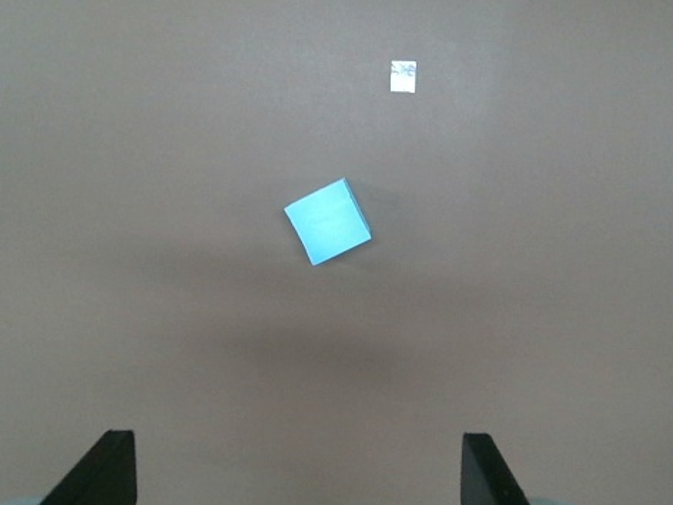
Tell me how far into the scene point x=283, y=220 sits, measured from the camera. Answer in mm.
Maybe 567 mm.

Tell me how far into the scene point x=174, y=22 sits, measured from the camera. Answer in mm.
Maybe 533 mm.

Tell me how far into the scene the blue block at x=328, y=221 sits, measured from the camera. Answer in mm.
Maybe 513 mm.

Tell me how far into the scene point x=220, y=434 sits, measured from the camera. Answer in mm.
Maybe 611 mm.

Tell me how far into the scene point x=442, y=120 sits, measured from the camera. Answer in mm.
Maybe 546 mm.

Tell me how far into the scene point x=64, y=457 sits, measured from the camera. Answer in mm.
Maybe 619 mm.

